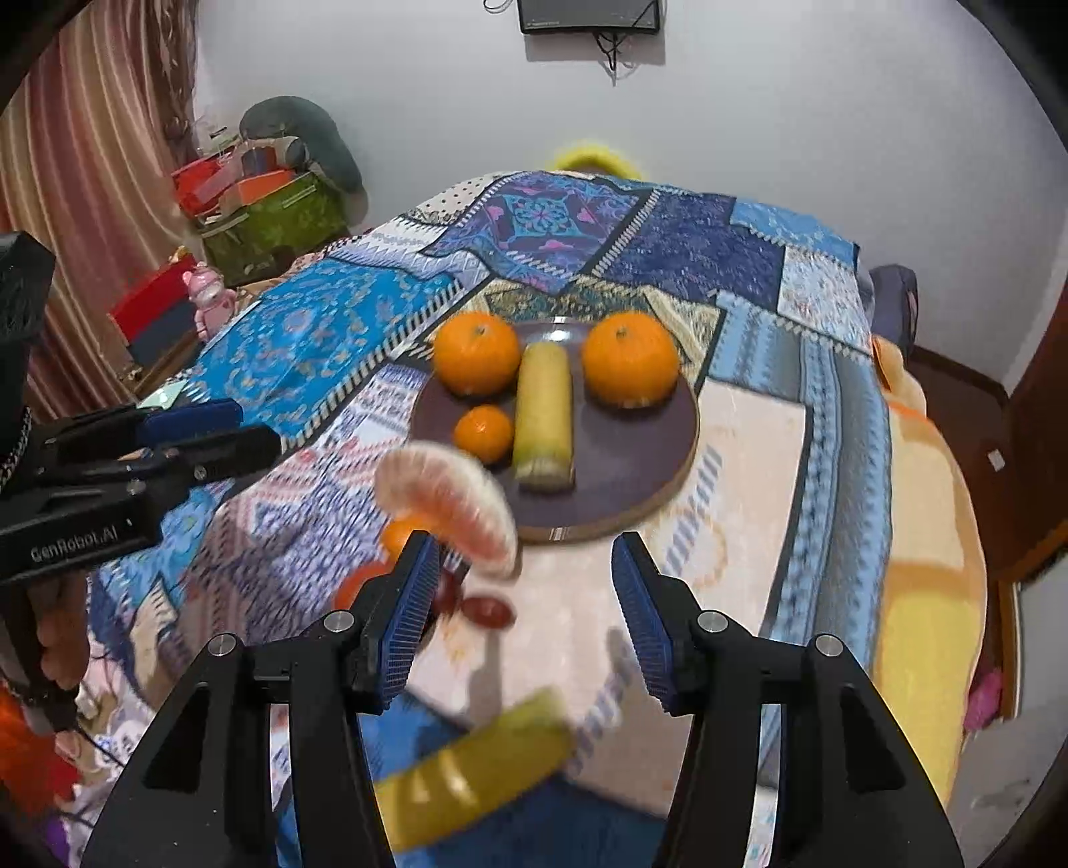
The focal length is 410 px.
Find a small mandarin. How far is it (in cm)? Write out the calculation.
Position in the image: (483, 432)
Edge pixels: (460, 417), (511, 448)
Size in pixels = √((511 − 460)² + (448 − 417)²) = 60 px
Actual size ≈ 3.7 cm
Depth = focal length × actual size ÷ size in pixels = 410 × 3.7 ÷ 60 = 25.3 cm
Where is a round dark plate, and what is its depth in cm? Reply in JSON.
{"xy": [667, 460], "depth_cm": 24.0}
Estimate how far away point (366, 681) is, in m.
0.064
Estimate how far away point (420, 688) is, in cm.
17.6
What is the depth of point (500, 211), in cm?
46.1
